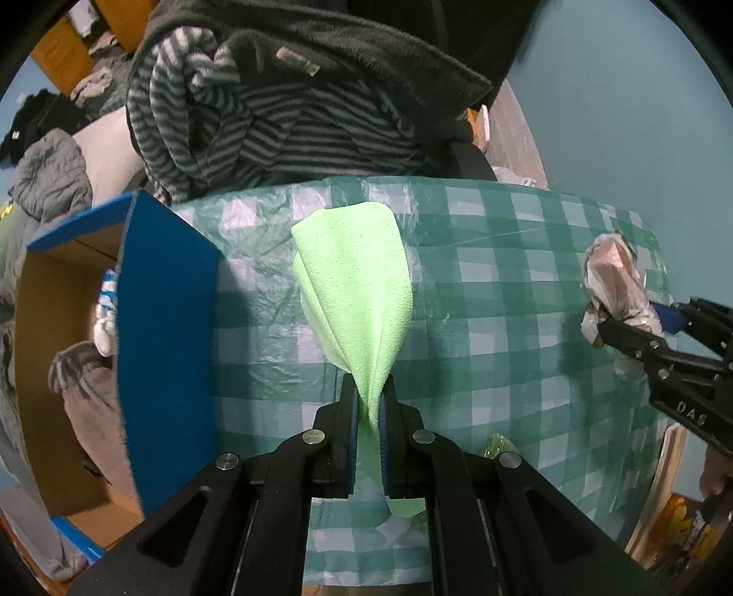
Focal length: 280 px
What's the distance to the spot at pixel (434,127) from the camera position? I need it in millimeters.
approximately 320 millimeters

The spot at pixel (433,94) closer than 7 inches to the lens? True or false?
false

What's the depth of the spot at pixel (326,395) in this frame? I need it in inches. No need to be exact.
approximately 8 inches

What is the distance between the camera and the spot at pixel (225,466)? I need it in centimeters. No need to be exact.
approximately 6 centimeters

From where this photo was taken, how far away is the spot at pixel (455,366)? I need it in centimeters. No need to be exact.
approximately 21 centimeters

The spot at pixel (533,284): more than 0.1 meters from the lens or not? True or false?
true

